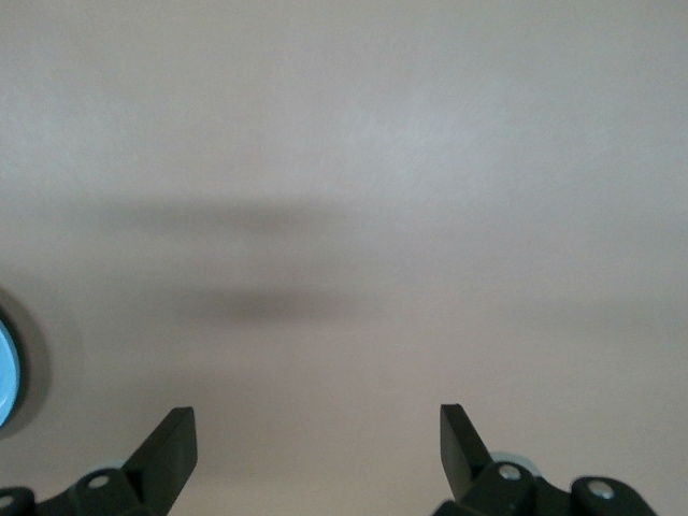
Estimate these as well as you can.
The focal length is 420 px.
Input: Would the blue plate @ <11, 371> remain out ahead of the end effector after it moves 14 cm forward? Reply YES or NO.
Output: YES
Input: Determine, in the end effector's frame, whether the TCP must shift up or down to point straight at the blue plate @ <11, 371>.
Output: down
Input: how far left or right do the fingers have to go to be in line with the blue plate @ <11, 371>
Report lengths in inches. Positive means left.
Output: +13.4
